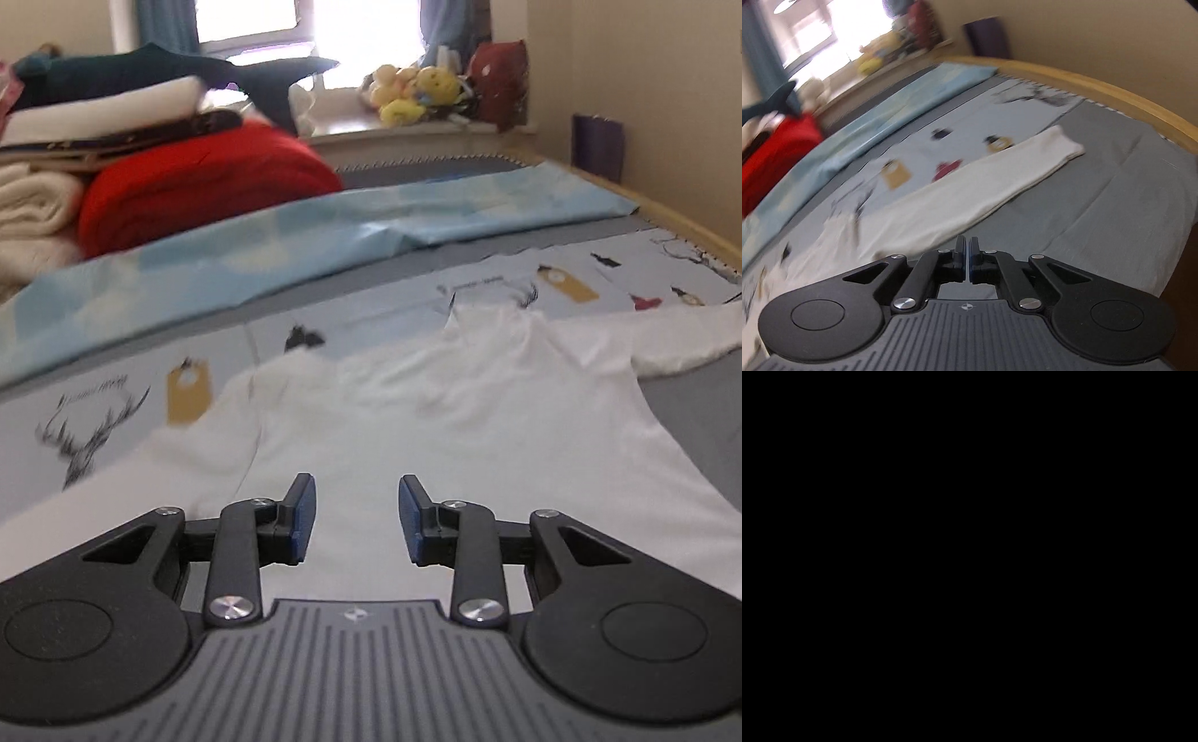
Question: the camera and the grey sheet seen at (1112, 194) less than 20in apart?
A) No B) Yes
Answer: B)

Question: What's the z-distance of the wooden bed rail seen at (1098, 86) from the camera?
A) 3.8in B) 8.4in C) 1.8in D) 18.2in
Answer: D)

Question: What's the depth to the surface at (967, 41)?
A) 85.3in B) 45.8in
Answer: B)

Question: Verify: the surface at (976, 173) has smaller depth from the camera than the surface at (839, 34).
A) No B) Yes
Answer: B)

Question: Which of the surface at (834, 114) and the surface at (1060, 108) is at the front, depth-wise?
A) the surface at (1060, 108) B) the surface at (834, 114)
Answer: A)

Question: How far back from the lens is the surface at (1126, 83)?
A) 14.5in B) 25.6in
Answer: B)

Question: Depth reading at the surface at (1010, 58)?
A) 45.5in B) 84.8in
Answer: A)

